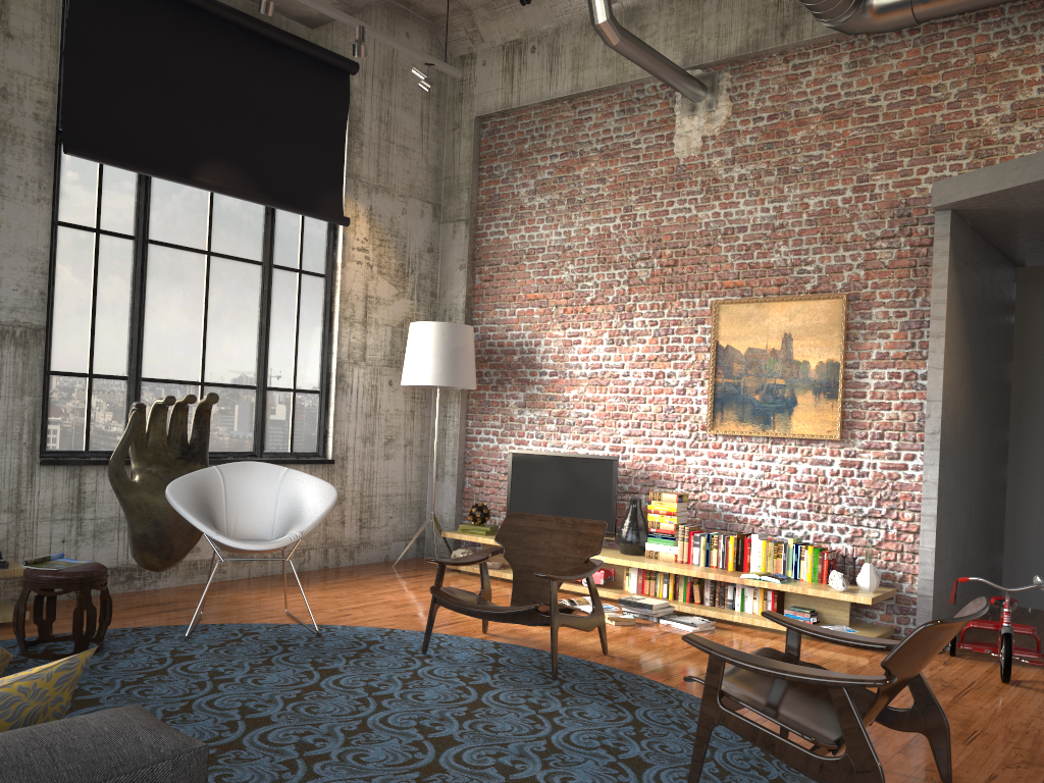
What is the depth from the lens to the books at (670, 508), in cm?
719.8
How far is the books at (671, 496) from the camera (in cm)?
721.0
